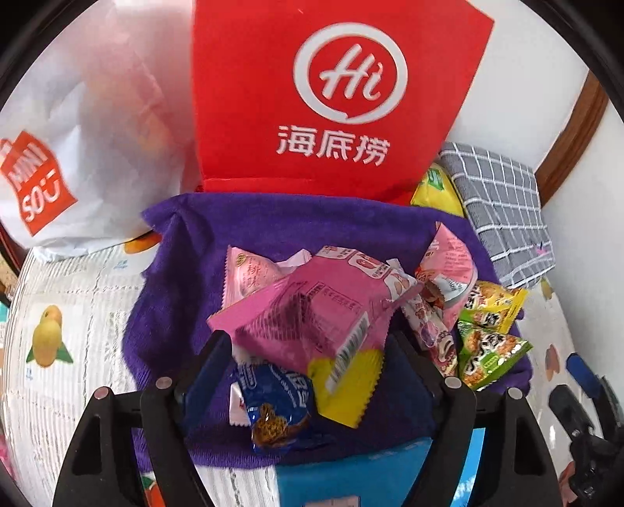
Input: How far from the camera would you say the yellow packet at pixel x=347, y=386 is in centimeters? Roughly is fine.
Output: Roughly 9 centimetres.
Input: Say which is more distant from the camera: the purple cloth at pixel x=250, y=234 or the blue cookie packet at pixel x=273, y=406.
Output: That would be the purple cloth.
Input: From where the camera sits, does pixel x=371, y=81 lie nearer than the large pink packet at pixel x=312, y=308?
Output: No.
